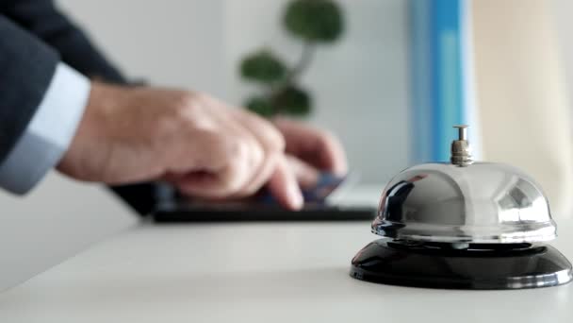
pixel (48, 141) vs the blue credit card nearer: pixel (48, 141)
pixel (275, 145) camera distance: 35.8 in
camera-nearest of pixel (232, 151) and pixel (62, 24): pixel (232, 151)
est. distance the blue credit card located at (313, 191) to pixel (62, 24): 13.0 in
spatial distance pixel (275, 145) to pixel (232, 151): 2.3 in
